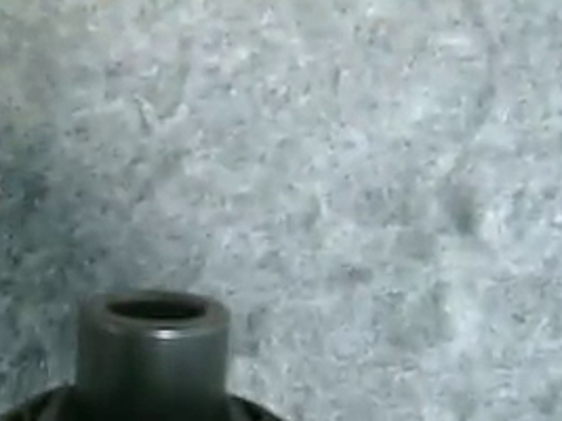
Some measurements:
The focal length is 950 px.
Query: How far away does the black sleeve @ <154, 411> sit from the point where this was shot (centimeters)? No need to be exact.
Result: I'd say 11cm.
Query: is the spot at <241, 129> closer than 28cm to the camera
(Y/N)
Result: Y
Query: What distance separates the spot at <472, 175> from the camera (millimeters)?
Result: 192mm from the camera.
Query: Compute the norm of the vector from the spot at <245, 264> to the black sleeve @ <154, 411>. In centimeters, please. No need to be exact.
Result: Somewhere around 8cm.
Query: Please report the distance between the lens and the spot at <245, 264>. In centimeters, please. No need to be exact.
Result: The spot at <245, 264> sits about 19cm away.
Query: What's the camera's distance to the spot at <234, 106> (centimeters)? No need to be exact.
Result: About 20cm.
